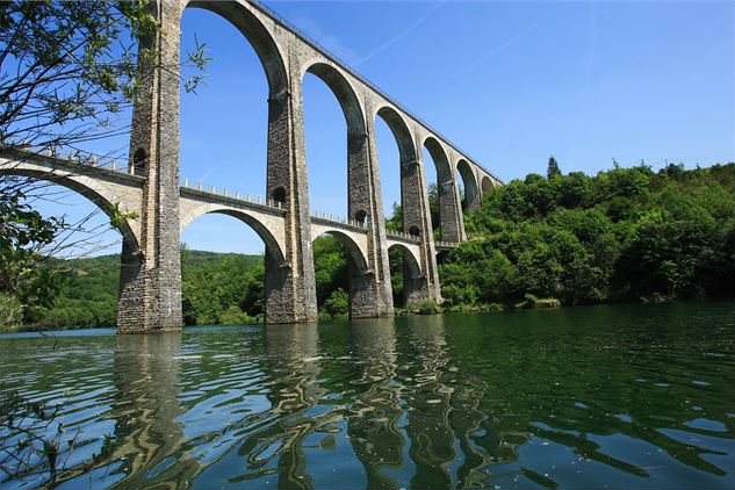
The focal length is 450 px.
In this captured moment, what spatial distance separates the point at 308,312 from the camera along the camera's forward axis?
99.5ft

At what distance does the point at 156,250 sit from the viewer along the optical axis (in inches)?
861

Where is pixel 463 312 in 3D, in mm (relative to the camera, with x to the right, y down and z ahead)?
(8915, 6283, 41648)

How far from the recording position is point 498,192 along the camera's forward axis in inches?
2857

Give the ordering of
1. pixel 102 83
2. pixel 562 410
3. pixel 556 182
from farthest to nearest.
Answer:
1. pixel 556 182
2. pixel 562 410
3. pixel 102 83

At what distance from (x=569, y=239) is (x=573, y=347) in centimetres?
4117

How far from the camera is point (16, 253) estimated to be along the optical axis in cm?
276

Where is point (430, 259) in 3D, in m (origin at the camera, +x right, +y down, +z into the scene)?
(6.78, 1.57, 48.72)

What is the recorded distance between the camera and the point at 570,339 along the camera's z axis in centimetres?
1216

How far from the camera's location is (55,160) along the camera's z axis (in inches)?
722

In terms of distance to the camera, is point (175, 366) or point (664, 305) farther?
point (664, 305)

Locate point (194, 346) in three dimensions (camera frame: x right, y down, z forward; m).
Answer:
(-5.87, 3.45, 15.27)

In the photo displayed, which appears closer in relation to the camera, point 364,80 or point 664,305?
point 664,305

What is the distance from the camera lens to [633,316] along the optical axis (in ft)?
67.1

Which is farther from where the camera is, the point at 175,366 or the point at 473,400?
the point at 175,366

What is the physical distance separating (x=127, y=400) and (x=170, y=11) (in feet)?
80.0

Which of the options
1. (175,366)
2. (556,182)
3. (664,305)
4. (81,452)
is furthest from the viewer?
(556,182)

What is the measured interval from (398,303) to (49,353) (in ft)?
133

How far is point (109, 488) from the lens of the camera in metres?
3.30

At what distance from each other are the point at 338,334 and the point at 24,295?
16297 millimetres

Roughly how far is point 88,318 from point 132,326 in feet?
162

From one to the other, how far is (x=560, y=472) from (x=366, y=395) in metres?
3.18

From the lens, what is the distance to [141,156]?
2338 centimetres
